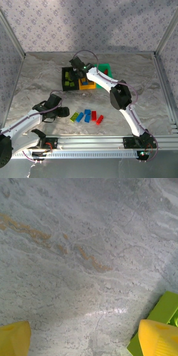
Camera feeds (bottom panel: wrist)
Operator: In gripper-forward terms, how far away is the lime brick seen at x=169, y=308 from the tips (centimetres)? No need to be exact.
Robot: The lime brick seen at x=169, y=308 lies ahead of the gripper tips, along the gripper axis, by 3 cm.
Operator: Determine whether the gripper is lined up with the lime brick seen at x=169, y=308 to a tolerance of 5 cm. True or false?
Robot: false
